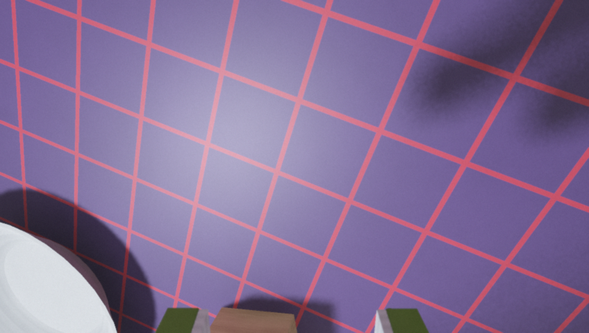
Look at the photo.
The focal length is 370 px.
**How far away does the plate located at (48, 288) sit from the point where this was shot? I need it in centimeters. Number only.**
26.4

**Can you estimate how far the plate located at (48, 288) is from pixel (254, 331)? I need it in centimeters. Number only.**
16.1

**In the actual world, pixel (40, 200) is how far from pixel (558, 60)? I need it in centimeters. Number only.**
28.0

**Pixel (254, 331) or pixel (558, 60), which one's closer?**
pixel (558, 60)

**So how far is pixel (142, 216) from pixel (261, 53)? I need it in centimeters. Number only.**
12.2

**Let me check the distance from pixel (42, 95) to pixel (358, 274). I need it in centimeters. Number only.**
19.5

